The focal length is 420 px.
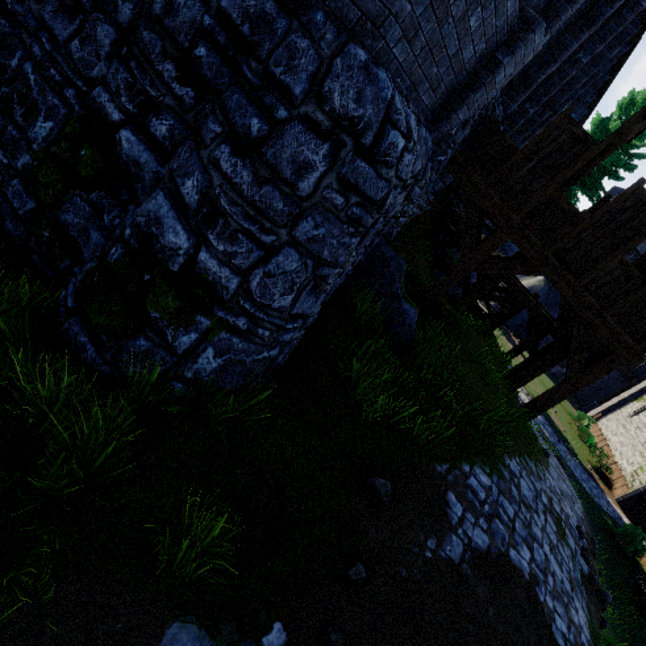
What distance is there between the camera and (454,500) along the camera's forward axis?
6.15 meters

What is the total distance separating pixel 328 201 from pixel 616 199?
7.85m

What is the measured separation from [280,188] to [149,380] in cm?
248

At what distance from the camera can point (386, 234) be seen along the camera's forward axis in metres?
8.34

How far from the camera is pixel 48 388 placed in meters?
4.26

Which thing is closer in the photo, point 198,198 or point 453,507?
point 198,198

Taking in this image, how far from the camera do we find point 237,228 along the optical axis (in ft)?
14.3

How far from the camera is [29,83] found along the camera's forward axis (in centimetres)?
547

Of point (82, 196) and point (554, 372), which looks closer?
point (82, 196)

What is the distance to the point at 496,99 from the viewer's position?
32.5 feet

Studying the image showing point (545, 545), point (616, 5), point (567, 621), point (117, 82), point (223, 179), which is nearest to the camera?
point (223, 179)

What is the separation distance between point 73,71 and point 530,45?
6.79m

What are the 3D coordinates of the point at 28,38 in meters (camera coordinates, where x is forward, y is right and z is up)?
(5.55, -3.89, 3.75)

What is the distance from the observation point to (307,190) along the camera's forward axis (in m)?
4.29

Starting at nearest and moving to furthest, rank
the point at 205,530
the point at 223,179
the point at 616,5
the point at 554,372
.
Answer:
the point at 205,530 → the point at 223,179 → the point at 616,5 → the point at 554,372

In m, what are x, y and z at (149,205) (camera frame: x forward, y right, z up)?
(4.56, -1.89, 1.27)

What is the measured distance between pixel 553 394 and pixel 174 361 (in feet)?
30.2

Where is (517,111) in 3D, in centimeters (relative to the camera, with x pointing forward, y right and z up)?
(1454, 668, 728)

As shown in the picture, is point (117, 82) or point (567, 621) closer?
point (117, 82)

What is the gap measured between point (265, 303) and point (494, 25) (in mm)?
5130

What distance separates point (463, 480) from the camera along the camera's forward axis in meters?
6.52

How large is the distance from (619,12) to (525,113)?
3.54 meters

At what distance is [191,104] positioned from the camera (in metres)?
4.77
